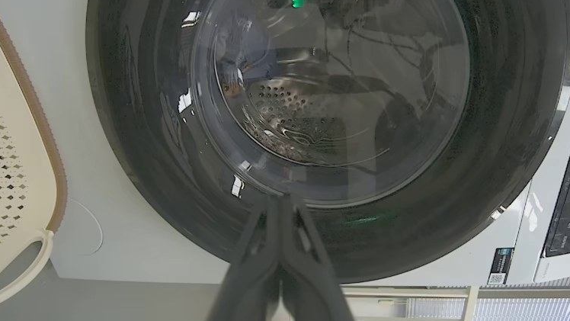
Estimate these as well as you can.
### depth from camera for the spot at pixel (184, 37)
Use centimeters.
36.8

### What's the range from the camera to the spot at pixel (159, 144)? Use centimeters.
39.1

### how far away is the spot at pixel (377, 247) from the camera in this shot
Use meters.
0.418

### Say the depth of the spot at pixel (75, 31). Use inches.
14.8

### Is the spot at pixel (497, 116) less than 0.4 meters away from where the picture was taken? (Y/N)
Y

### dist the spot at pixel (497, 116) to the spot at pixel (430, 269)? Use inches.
8.8

